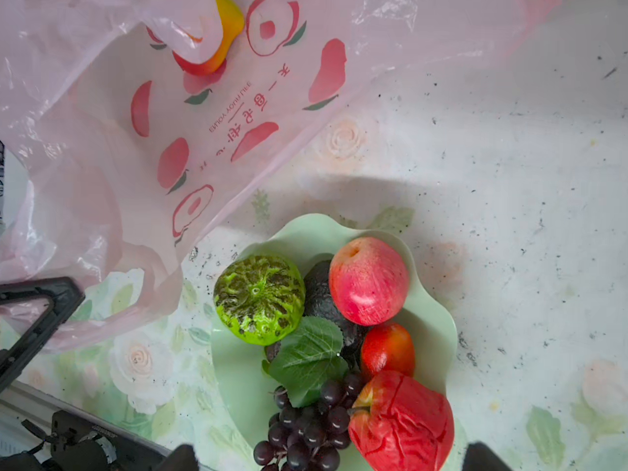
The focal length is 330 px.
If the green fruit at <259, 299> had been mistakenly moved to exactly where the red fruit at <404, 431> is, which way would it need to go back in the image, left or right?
left
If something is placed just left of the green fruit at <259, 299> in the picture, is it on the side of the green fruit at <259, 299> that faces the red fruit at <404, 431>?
no
